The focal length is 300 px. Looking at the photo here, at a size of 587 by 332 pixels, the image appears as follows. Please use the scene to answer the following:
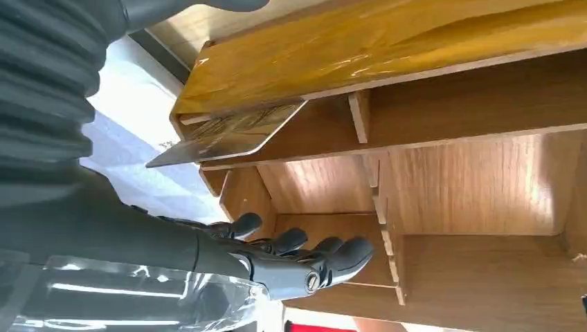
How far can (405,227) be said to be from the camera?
0.226 m

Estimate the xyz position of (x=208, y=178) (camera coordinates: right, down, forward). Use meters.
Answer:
(-0.052, 0.006, 0.183)

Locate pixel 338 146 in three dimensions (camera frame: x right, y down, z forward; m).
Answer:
(0.021, -0.010, 0.144)

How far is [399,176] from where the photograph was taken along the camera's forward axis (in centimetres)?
19.8

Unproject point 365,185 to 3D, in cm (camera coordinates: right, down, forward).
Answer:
(5.0, 1.2, 20.9)

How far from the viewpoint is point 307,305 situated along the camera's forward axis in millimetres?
229

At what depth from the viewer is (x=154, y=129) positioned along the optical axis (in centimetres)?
23.7

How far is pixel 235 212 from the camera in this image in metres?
0.205

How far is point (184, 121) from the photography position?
0.160 meters

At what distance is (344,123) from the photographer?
0.503 ft

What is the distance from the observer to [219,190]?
0.192m

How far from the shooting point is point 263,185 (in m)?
0.238
